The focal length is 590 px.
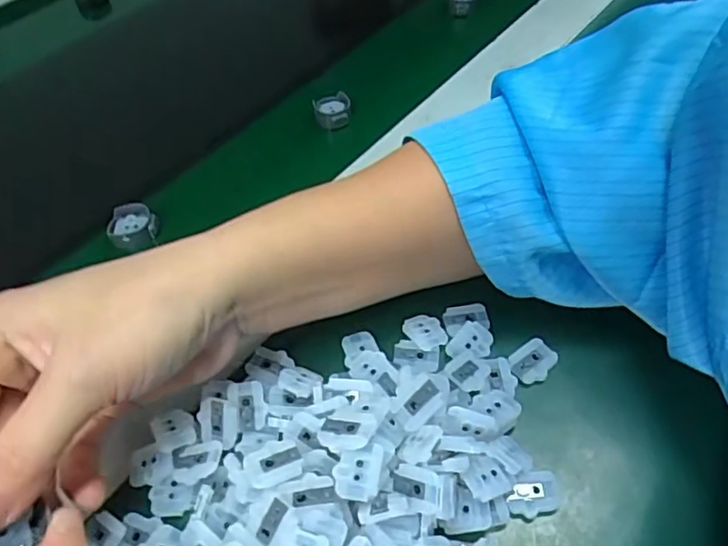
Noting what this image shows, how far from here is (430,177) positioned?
0.854 ft

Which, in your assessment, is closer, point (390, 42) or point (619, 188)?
point (619, 188)

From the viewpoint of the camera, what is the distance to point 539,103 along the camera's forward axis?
0.870 feet

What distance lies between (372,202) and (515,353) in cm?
10.0

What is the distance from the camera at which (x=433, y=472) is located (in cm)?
22.2

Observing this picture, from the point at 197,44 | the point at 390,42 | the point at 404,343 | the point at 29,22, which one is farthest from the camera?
the point at 197,44

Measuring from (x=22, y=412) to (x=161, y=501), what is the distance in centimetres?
8.7

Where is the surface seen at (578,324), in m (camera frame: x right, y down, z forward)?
(0.104, 0.025, 0.286)

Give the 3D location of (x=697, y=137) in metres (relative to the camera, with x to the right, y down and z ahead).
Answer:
(0.128, -0.052, 0.225)

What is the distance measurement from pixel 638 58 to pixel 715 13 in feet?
0.098

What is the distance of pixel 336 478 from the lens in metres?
0.217

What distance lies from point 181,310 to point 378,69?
1.387ft

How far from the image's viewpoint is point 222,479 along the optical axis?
245 millimetres

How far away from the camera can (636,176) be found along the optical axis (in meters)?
0.242

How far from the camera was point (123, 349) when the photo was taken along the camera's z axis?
18.9 cm

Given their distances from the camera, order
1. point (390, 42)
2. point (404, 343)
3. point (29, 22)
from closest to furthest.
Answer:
1. point (404, 343)
2. point (390, 42)
3. point (29, 22)

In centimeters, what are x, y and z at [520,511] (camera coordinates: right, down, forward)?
(6.3, 9.6, 23.7)

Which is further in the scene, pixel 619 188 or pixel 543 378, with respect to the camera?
pixel 543 378

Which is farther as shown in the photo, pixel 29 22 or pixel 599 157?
pixel 29 22

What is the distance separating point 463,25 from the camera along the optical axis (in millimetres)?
529

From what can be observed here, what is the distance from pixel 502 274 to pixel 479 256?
0.014 m

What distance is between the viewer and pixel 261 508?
0.209 m

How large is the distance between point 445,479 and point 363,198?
0.388 ft
